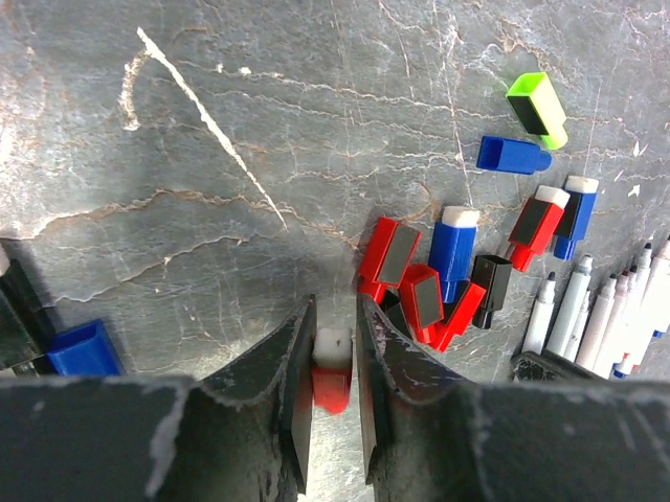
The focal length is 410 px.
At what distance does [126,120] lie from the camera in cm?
10.7

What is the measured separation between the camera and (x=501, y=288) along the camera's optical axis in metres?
0.181

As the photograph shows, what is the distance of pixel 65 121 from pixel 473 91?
0.136 meters

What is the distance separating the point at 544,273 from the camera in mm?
215

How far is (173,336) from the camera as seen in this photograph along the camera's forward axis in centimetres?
13.1

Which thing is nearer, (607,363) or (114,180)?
(114,180)

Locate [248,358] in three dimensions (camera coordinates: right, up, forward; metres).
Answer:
(-0.020, -0.024, 0.089)

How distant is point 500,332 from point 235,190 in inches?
6.17

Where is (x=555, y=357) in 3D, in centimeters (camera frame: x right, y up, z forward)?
(11.4, -5.7, 21.6)

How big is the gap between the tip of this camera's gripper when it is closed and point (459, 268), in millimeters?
54

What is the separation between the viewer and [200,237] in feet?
0.412

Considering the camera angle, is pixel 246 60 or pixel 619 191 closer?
pixel 246 60

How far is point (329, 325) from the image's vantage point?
0.521 ft

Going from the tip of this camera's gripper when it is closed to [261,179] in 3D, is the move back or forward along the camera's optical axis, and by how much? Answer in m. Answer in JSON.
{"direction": "back", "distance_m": 0.020}

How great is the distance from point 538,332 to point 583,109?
116mm

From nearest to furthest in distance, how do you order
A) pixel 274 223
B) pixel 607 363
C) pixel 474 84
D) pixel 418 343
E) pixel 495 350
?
pixel 274 223
pixel 474 84
pixel 418 343
pixel 495 350
pixel 607 363

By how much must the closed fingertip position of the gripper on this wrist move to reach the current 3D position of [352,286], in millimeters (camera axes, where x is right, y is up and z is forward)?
(6, 5, 9)

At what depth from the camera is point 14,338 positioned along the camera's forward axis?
0.100 meters

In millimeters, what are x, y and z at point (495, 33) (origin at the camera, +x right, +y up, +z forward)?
(58, 82, 153)

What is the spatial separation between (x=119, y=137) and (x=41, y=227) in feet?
0.102

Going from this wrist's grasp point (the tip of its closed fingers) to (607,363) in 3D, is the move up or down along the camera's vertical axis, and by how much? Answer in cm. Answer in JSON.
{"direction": "down", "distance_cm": 5.4}

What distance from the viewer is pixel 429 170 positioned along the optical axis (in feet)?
0.520

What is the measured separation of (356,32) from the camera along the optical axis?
129mm

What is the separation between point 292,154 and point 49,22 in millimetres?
68

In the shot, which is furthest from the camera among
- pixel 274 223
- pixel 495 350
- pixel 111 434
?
pixel 495 350

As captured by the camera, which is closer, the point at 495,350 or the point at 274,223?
the point at 274,223
